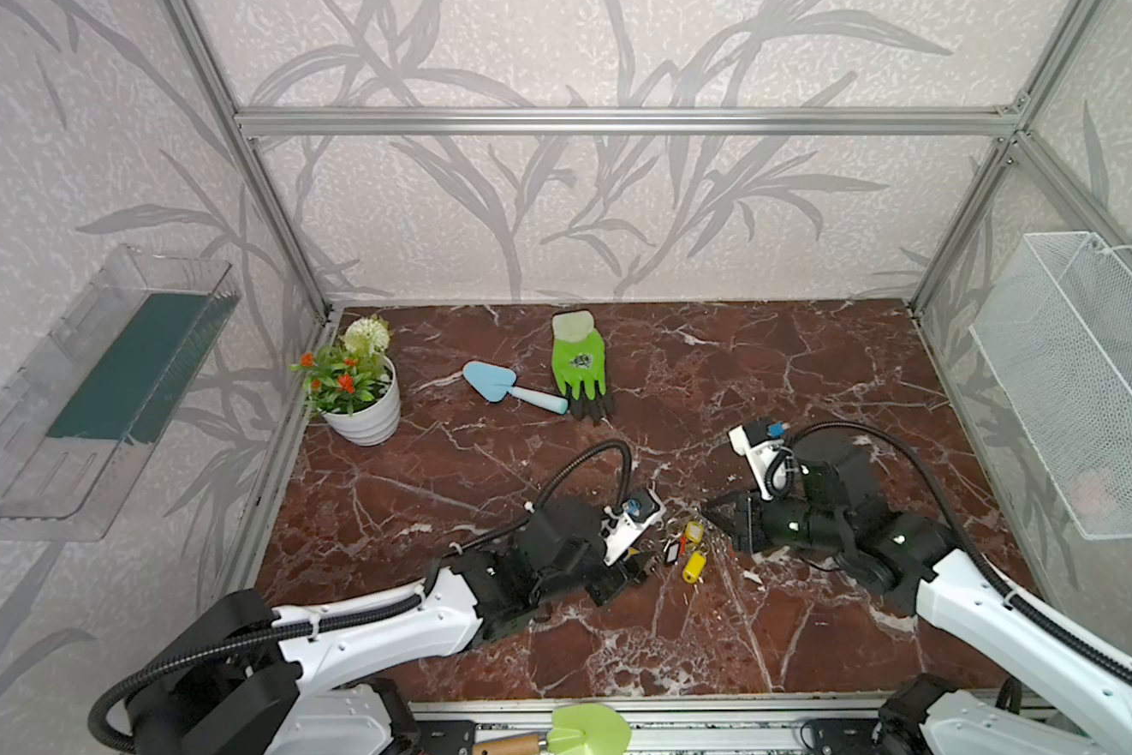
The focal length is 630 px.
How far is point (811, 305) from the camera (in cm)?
123.5
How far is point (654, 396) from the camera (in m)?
1.094
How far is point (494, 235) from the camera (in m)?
1.151
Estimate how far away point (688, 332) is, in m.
1.188
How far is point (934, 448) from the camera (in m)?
1.028
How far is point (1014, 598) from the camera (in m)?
0.506
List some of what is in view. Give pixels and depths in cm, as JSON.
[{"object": "potted flower plant", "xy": [351, 383], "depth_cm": 91.8}, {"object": "green shovel wooden handle", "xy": [583, 740], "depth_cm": 75.2}, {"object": "green work glove", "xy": [579, 354], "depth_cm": 113.5}]
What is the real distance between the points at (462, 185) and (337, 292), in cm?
37.1
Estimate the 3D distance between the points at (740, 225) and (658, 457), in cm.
45.0
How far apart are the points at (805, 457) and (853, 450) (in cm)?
4.5
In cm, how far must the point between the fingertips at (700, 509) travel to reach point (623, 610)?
19.8
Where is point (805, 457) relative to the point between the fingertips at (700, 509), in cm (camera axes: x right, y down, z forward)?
7.7, -8.9, -16.0
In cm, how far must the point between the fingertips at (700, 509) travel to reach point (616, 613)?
20.5
